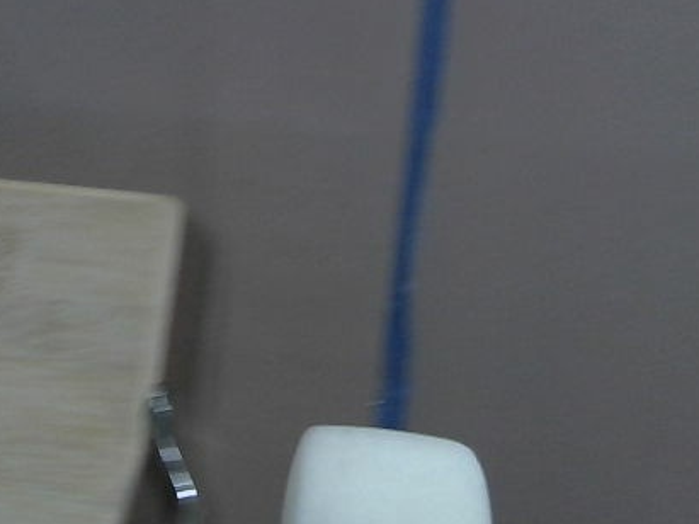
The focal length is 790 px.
The depth at pixel (186, 371) is 0.261 meters.
Pixel (45, 33) sits 0.266 meters from the camera.
The z-distance from the camera to pixel (193, 494) is 0.258 meters.
The depth at pixel (133, 108) is 0.266 meters.
Pixel (101, 46) sits 0.266 meters from the camera.
Looking through the camera, pixel (694, 446) is about 0.271 meters away.
The distance between the lens and pixel (573, 405) is 0.269 meters.
The segment joining pixel (694, 446) and pixel (45, 33) has a length of 0.261 meters.
